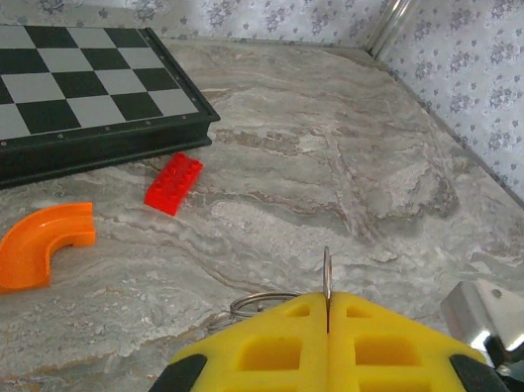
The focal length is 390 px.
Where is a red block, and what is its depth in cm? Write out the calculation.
Pixel: (175, 179)
Opposite edges: (157, 208), (187, 157)
Span in the image = √((187 − 157)² + (208 − 157)²) = 59 px
Actual span ≈ 6.2 cm
Distance = focal length × actual span / span in the image = 390 × 6.2 / 59 = 41.0 cm
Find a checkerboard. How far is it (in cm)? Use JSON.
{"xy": [74, 83], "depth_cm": 38.3}
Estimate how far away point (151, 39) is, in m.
0.49
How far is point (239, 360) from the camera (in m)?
0.07
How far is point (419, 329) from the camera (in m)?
0.07
